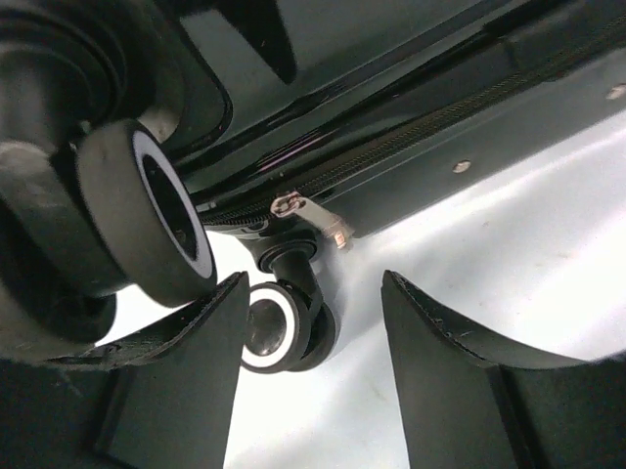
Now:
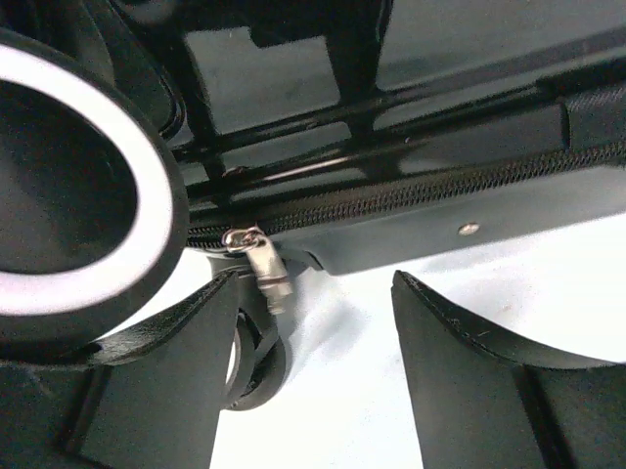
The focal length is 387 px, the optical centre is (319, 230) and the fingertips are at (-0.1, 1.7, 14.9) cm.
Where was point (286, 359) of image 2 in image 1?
[334, 319]
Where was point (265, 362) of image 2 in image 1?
[317, 324]
